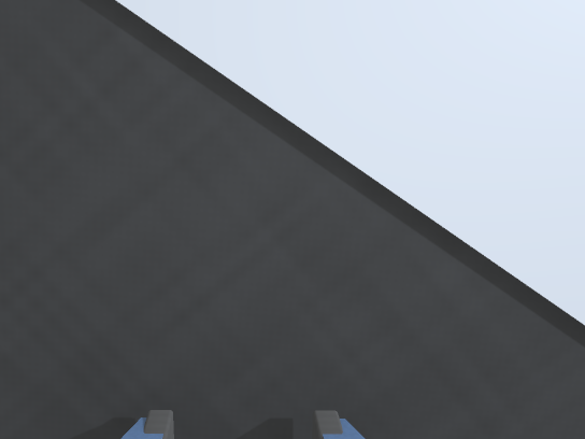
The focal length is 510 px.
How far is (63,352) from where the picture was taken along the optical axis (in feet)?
0.340

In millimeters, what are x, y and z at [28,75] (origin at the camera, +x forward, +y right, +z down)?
(92, -50, -27)

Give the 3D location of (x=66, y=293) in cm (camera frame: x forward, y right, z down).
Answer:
(10.1, -4.7, 1.5)

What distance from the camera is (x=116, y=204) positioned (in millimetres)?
98

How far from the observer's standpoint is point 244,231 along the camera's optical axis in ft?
0.334

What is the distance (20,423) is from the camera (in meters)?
0.106

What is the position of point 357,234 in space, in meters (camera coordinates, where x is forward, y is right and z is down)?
(0.104, 0.013, 0.003)

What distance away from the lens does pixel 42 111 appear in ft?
0.307

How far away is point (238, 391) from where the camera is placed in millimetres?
109

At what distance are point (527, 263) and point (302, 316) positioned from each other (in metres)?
0.045

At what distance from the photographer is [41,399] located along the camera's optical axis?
0.105 meters

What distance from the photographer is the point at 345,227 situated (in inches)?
4.07

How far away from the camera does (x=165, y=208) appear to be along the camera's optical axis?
3.91 inches

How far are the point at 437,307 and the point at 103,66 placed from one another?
0.267 ft

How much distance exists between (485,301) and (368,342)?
25mm
